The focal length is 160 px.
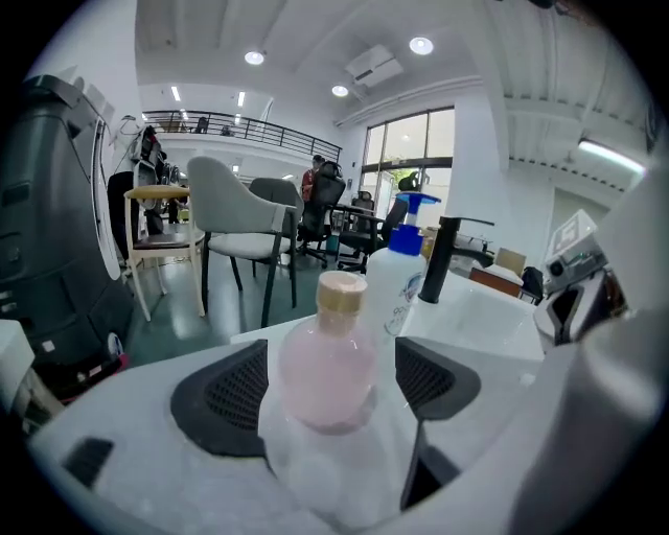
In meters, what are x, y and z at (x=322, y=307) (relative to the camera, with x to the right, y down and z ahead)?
(-0.007, 0.024, 0.086)

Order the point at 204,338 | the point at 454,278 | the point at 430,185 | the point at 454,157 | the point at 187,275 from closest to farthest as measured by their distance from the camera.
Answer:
the point at 454,278 < the point at 204,338 < the point at 187,275 < the point at 454,157 < the point at 430,185

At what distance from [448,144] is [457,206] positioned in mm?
1905

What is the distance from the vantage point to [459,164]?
2.859 metres

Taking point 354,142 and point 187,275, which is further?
point 354,142

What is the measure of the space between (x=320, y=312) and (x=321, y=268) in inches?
67.35

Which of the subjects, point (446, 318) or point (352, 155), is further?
point (352, 155)

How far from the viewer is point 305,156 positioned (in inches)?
207.29

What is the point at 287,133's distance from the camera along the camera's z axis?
182.83 inches

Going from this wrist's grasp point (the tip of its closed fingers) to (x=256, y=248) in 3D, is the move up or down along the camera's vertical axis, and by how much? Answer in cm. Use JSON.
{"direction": "up", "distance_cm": 12.5}

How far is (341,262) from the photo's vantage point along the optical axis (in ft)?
6.147

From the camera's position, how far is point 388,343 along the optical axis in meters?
0.152

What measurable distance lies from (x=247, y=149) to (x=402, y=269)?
6.178 m

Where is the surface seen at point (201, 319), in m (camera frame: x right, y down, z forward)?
(-0.755, 0.313, 0.710)

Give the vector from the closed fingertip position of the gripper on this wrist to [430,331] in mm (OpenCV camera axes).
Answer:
(141, 52, 103)

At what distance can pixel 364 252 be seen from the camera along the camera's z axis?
134.6cm

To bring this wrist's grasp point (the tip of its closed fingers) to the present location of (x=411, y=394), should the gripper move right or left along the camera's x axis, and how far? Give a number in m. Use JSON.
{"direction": "right", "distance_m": 0.031}

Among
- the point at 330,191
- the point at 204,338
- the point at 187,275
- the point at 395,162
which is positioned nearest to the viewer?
the point at 204,338

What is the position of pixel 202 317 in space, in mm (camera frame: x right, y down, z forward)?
(-762, 306, 727)

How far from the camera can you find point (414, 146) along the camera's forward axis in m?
3.982

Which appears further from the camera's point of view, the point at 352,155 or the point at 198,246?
the point at 352,155

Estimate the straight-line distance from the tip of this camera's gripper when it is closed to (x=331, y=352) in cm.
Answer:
2.7

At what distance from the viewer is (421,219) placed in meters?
4.245

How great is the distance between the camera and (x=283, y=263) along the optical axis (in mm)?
1736

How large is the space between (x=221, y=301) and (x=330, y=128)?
24.748 ft

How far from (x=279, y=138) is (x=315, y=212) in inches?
209.76

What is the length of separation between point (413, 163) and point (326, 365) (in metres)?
5.696
